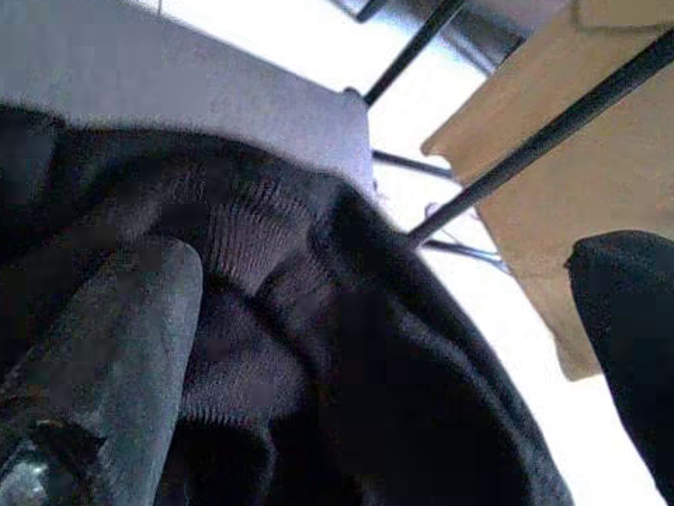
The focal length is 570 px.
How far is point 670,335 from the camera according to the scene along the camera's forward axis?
7.3 centimetres

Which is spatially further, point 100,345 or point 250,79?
point 250,79

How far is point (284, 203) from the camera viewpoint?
10.6cm

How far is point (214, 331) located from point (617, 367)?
6.3 centimetres

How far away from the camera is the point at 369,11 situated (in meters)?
1.14

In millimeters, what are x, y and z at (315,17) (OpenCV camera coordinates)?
(-43, -431, 1041)

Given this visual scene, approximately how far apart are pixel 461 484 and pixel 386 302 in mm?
36

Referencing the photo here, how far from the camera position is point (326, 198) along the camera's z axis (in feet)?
0.37

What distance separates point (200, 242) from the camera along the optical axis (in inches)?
3.82

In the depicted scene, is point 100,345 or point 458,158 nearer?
point 100,345

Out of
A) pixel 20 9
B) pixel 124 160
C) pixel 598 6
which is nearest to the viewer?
pixel 124 160

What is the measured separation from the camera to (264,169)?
106 mm

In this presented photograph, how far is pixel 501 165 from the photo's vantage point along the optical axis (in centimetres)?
56.5

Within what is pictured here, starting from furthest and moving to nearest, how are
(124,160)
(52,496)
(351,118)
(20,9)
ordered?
(351,118) > (20,9) > (124,160) > (52,496)

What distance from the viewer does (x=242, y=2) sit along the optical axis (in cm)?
93.5

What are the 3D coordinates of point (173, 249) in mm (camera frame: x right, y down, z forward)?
(-24, 0, 79)

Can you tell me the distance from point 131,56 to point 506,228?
62.4 centimetres

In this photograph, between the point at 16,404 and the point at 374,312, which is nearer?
the point at 16,404

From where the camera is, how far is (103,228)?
0.296 ft

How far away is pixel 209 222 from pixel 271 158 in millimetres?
20

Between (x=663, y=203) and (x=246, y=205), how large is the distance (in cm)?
66.8

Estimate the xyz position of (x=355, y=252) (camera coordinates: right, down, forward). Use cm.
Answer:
(0.3, 0.0, 11.5)
